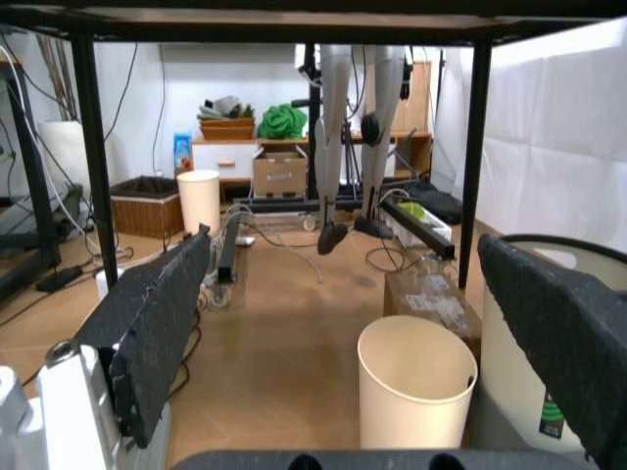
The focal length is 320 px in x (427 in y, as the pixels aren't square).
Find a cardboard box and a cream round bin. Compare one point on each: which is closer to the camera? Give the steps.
Cardboard box: pixel (279, 171), depth ≈ 211.5 cm
Cream round bin: pixel (416, 367), depth ≈ 71.9 cm
Compare the depths: 71.9 < 211.5
Answer: cream round bin
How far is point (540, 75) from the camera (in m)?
1.477
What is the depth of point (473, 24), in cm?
71.6
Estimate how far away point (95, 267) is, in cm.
155.3
